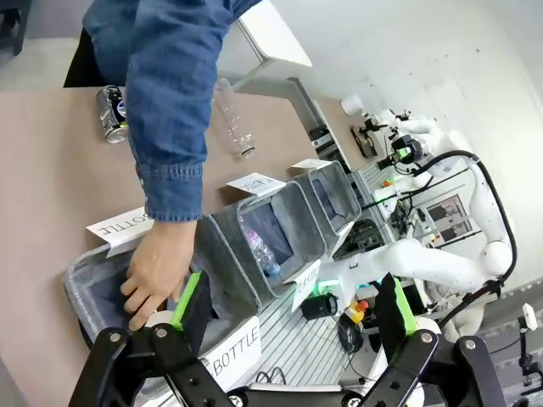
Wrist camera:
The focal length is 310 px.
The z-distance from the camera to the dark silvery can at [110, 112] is 0.53 m.
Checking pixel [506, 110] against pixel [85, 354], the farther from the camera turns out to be pixel [506, 110].
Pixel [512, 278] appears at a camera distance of 2.99 m.
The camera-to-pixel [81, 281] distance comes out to 0.40 m.
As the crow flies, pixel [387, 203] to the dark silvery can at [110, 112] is 1.96 m.
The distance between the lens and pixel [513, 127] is 2.55 m.
